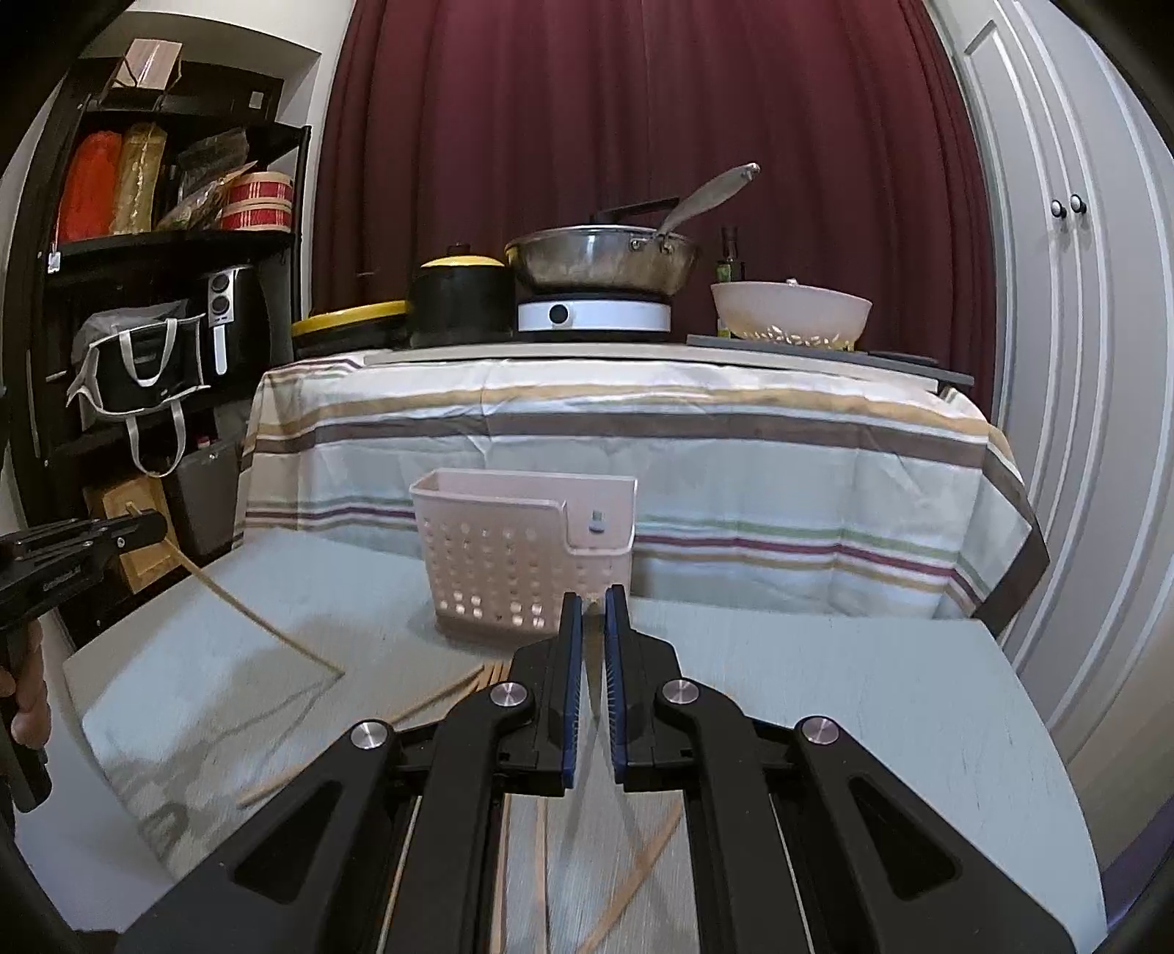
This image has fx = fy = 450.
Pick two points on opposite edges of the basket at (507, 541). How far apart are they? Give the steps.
True span ≈ 14.5 cm
Edges: (516, 634), (524, 472)
Apparent span = √((524 − 516)² + (634 − 472)²) = 162 px
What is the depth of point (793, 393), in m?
0.449
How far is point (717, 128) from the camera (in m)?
0.751
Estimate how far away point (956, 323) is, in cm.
62.4
